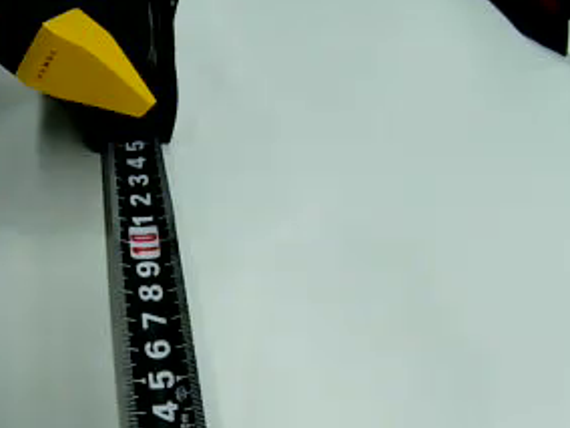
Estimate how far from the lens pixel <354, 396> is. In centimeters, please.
Looks like 13.8 cm.
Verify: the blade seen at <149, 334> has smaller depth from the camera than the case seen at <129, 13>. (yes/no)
Yes
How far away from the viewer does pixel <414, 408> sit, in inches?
Around 5.5 in.
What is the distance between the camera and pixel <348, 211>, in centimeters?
18.0 cm, roughly.
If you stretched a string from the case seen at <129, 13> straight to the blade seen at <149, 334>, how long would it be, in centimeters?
That's roughly 12.4 cm.
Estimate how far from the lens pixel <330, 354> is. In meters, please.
The depth is 0.145 m.
